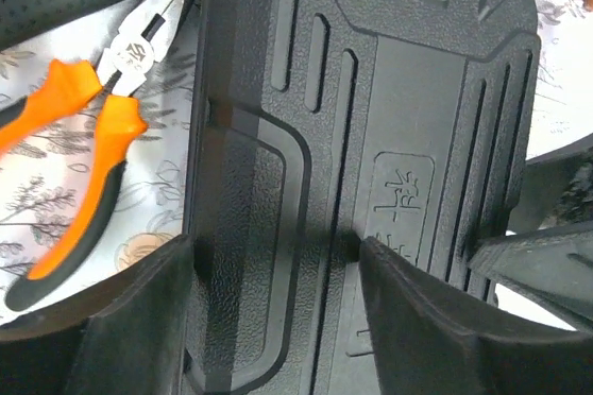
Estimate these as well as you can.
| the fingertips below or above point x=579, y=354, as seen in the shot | above |
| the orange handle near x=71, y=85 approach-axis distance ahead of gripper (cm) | 4.7 |
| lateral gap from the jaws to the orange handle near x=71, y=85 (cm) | 7.6 left |
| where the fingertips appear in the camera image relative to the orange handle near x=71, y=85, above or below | below |
